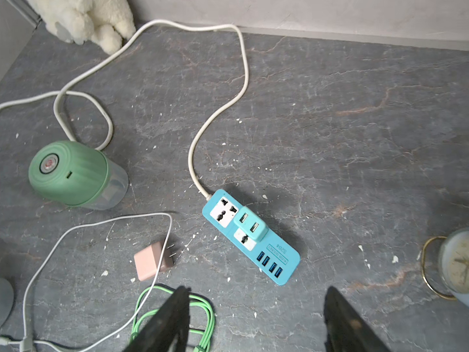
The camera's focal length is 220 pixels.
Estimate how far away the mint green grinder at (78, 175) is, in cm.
30.7
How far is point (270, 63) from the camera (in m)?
0.45
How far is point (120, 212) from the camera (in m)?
0.39
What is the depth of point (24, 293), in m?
0.36
